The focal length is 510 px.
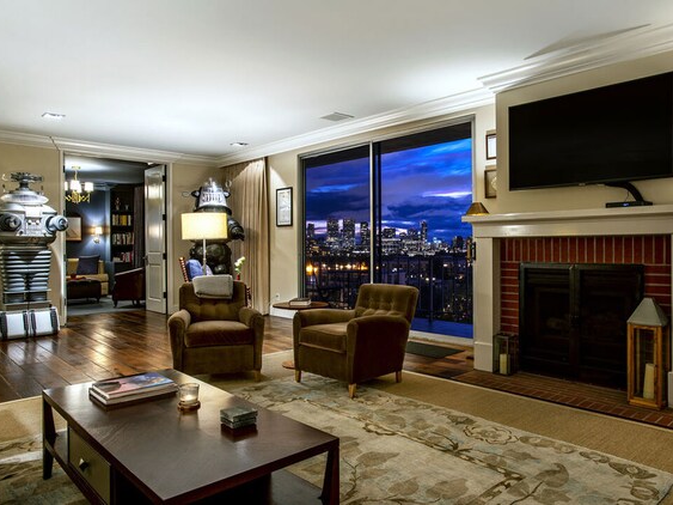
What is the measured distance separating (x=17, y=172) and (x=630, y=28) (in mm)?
6908

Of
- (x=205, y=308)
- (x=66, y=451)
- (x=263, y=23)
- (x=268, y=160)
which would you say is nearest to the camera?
(x=66, y=451)

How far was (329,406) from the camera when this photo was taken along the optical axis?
11.2ft

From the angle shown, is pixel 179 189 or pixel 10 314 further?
pixel 179 189

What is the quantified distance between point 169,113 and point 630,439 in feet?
17.4

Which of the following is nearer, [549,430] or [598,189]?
[549,430]

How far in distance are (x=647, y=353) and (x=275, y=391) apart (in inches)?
105

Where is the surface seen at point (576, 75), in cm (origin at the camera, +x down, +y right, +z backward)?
(-140, 191, -400)

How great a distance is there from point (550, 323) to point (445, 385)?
1.06 m

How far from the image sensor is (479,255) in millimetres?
4489

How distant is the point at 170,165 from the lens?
8.30 meters

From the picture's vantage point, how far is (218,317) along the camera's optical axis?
14.6ft

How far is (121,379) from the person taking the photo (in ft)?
8.45

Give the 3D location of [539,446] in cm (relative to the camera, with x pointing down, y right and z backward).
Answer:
(103, 108, -267)

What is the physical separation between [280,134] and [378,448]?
16.7ft

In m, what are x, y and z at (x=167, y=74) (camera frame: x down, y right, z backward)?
(-1.55, -1.47, -4.47)

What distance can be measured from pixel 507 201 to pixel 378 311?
152 centimetres

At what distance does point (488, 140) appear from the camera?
16.2 ft

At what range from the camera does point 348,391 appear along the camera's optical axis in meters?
3.71

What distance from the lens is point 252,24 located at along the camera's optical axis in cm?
348

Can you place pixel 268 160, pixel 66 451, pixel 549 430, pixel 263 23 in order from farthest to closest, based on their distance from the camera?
pixel 268 160 > pixel 263 23 > pixel 549 430 > pixel 66 451

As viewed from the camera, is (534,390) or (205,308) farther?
(205,308)

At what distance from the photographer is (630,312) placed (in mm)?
3651
